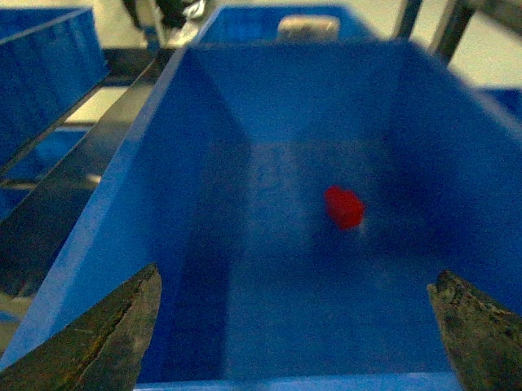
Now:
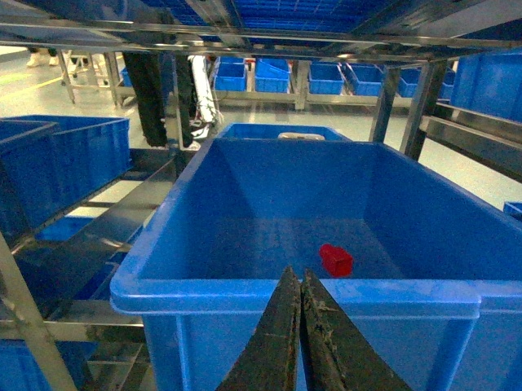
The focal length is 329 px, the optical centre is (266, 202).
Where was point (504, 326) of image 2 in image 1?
out of view
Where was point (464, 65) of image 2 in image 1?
out of view
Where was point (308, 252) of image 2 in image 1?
[312, 191]
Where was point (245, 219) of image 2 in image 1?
[238, 146]
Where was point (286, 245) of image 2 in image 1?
[286, 183]
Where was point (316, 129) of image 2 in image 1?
[329, 10]
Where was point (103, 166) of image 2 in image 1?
[71, 78]
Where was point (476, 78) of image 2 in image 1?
out of view
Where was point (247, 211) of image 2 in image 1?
[241, 136]
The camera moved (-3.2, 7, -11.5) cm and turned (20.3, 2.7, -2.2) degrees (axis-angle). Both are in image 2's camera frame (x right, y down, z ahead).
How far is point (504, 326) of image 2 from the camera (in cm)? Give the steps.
In image 1: out of view, so can't triangulate
Depth by eye ~ 22.9 cm
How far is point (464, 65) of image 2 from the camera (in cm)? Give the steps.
In image 1: out of view, so can't triangulate
Depth by eye ~ 100.8 cm
